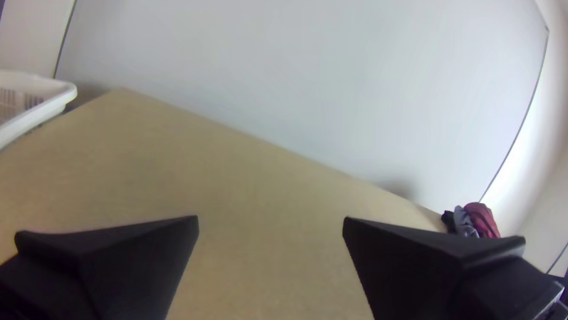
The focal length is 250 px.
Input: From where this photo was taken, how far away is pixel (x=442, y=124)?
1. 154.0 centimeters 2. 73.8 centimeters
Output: 2
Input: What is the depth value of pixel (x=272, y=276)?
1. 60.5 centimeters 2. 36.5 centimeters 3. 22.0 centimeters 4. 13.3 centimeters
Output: 3
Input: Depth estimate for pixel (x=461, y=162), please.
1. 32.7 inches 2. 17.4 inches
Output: 1
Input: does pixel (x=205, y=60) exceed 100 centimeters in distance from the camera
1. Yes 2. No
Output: 2
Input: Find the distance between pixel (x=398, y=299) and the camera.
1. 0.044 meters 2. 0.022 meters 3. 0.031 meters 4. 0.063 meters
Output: 4
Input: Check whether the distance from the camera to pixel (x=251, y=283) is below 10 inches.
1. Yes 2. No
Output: 1
